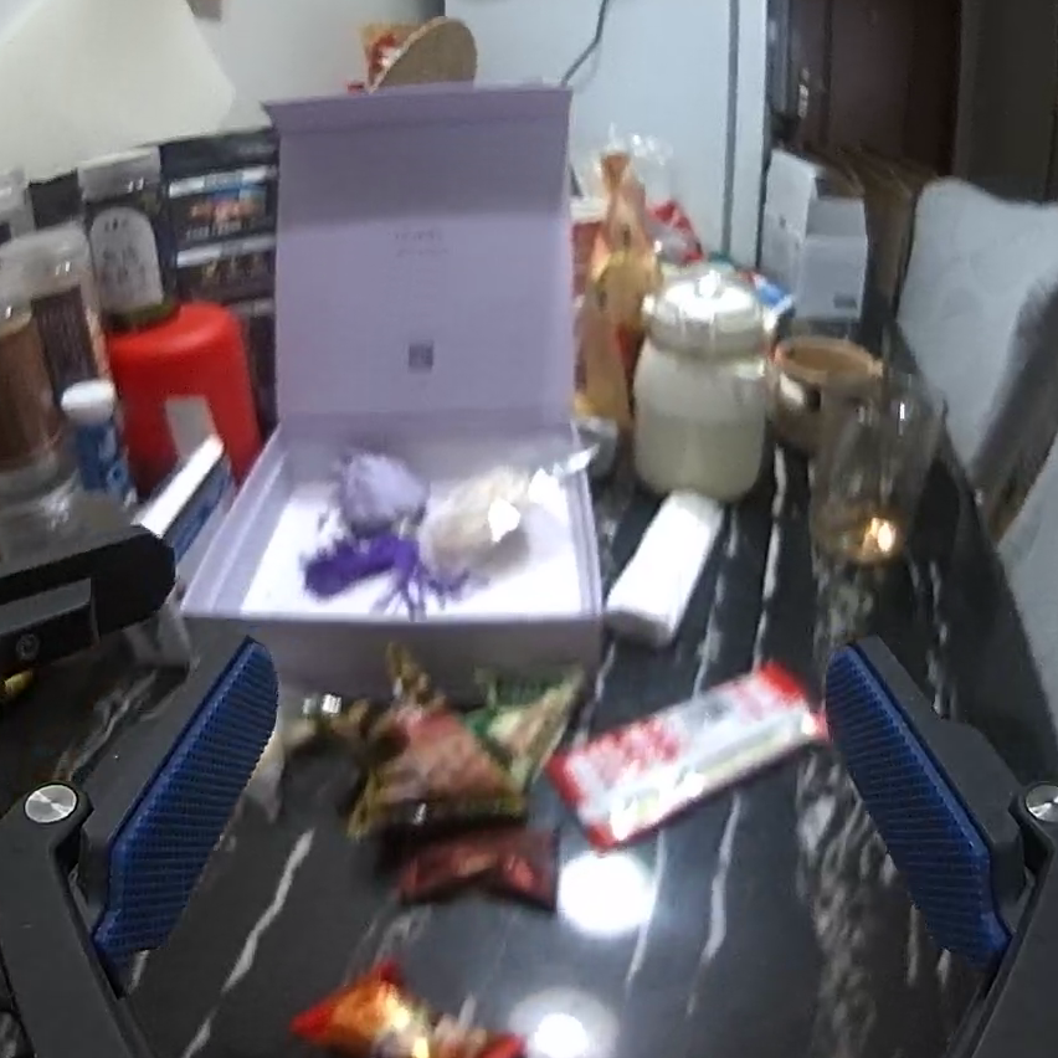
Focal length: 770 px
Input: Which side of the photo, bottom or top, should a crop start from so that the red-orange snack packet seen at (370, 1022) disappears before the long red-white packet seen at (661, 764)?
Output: bottom
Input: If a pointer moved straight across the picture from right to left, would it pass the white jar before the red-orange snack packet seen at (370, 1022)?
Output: yes
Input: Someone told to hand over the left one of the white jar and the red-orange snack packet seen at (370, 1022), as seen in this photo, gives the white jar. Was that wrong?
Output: yes
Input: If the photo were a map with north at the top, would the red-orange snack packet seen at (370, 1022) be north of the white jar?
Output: no
